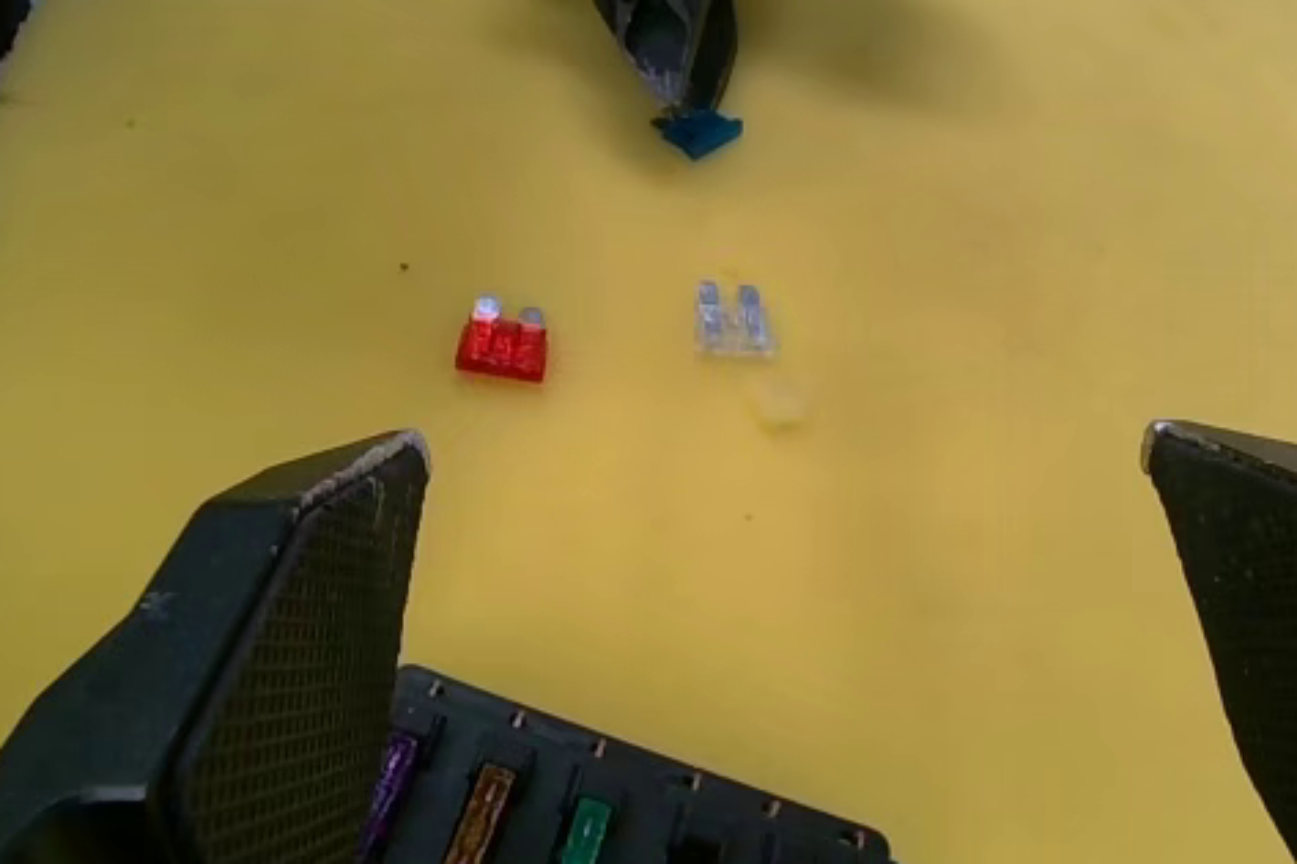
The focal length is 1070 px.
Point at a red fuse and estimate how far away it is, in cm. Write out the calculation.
Pixel: (503, 346)
Edge pixels: (463, 331), (547, 346)
Size in the image = sqrt((547 - 463)^2 + (346 - 331)^2) = 85 px
True size: about 1.7 cm
Depth = focal length * true size / size in the image = 1070 * 1.7 / 85 = 21.4 cm
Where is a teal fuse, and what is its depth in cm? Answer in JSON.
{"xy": [588, 832], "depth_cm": 16.1}
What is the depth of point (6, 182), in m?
0.219
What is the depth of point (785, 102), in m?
0.282
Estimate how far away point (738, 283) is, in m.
0.248
